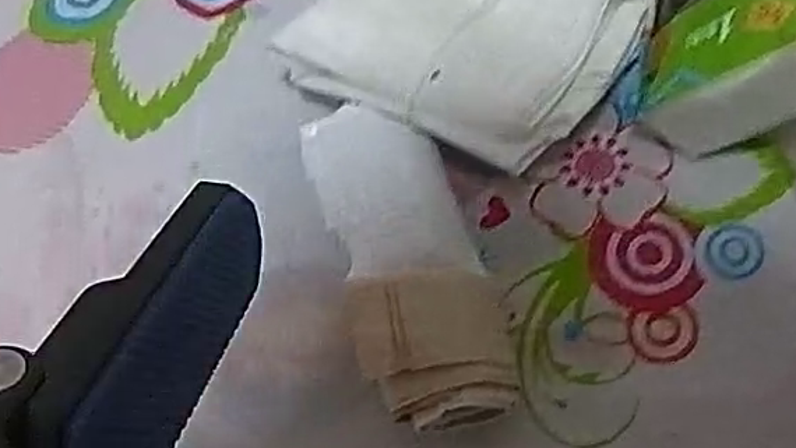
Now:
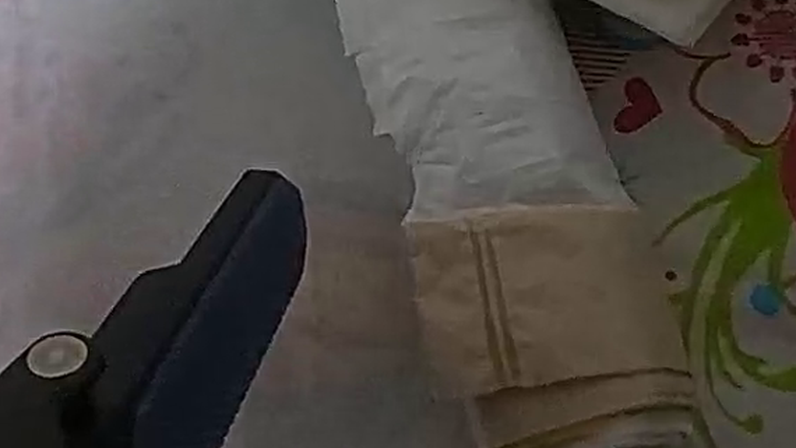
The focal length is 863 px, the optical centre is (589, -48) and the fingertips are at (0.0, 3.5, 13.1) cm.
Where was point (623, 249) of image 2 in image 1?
[475, 293]
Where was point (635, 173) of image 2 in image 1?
[492, 255]
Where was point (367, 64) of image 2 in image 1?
[321, 187]
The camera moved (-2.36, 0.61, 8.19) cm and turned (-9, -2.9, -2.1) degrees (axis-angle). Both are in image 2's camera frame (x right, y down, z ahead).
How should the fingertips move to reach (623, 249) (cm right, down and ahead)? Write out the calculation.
Same point in image 1: (475, 293)
Lens distortion: too large to triangulate
Estimated depth ≈ 11.6 cm
Right of the camera ≈ 0.5 cm
Down from the camera ≈ 4.2 cm
From the fingertips = (right, down, depth) - fingertips = (0.5, 4.2, 11.6) - (0.0, 3.5, 13.1) = (0.5, 0.7, -1.5) cm
If I closed now, would that point be between the fingertips? yes
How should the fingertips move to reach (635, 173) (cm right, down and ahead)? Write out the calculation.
Same point in image 1: (492, 255)
Lens distortion: too large to triangulate
Estimated depth ≈ 13.8 cm
Right of the camera = (x - centre x) * depth / focal length = (635 - 589) * 13.8 / 863 = 0.7 cm
Down from the camera = (y - centre y) * depth / focal length = (173 - (-48)) * 13.8 / 863 = 3.5 cm
From the fingertips = (right, down, depth) - fingertips = (0.7, 3.5, 13.8) - (0.0, 3.5, 13.1) = (0.7, 0.0, 0.7) cm
If I closed now, would that point be between the fingertips? maybe
